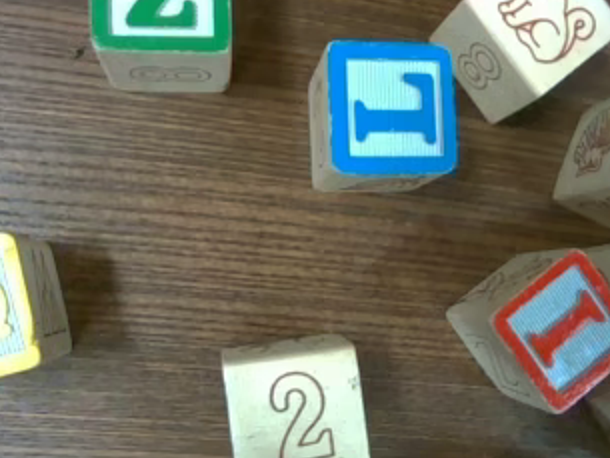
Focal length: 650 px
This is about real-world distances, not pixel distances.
Input: Quick check: how far is the spot at (27, 355) from the spot at (547, 205)?
Output: Approx. 14.1 cm.
Input: How far away from the viewer does the spot at (27, 355) sit?
Output: Approx. 13.6 cm.
Input: Along the viewing direction, how far away is the spot at (109, 155)?
Output: Approx. 17.2 cm.
